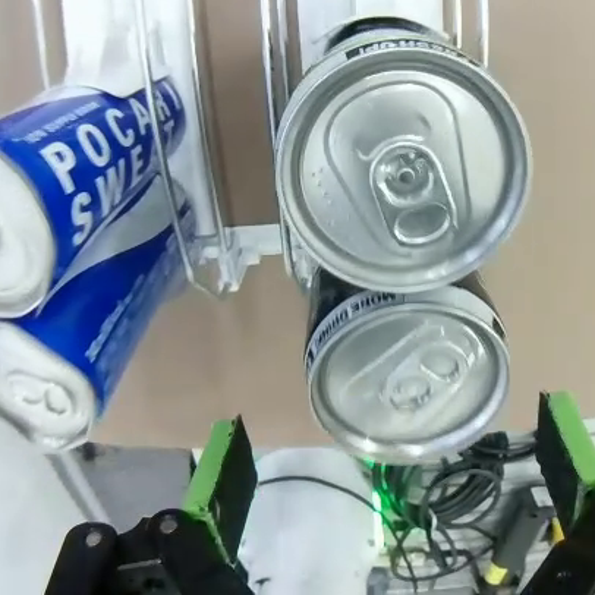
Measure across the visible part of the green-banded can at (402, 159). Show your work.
True span ≈ 5.5 cm
Opposite edges: (322, 267), (475, 63)
Span in the image = √((475 - 322)² + (267 - 63)²) = 255 px
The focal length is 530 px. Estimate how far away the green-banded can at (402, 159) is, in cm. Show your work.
Depth = focal length × true span / span in the image = 530 × 5.5 / 255 = 11.4 cm
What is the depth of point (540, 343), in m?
0.313
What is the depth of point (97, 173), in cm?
14.3
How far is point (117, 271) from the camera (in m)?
0.174
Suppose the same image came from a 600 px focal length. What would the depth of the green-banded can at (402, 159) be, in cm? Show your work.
Depth = focal length × true span / span in the image = 600 × 5.5 / 255 = 12.9 cm
